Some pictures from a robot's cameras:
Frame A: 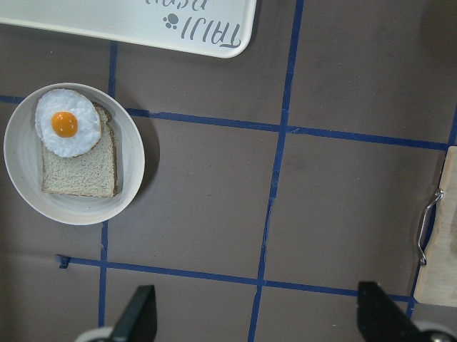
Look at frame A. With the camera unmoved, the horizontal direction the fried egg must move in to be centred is right.
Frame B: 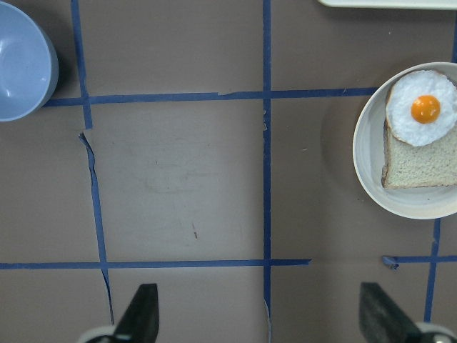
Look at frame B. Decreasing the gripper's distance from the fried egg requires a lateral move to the right.
